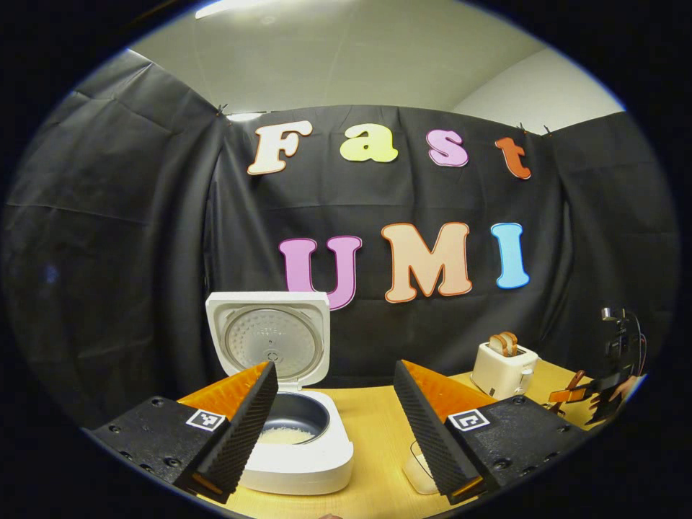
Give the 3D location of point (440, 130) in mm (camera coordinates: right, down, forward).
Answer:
(473, -721, 904)

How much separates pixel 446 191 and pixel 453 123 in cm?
50.6

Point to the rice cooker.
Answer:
[295,461]

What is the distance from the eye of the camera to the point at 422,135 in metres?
0.899

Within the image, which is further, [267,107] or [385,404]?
[267,107]

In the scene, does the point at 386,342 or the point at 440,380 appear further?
the point at 386,342

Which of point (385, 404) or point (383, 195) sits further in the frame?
point (383, 195)

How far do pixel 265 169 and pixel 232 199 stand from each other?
216 millimetres

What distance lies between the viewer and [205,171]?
798 millimetres

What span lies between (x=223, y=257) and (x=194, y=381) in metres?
0.567

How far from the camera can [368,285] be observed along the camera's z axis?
2.739 ft

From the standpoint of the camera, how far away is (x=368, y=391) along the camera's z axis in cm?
67.9

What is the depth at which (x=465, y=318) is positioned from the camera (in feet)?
2.638

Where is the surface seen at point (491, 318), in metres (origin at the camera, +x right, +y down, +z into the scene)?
(0.610, 0.274, 0.793)

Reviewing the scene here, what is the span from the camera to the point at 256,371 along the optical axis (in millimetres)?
126

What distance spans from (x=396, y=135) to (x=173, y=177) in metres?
0.964

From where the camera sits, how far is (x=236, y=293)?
38.6 centimetres

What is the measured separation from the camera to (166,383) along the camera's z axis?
483mm
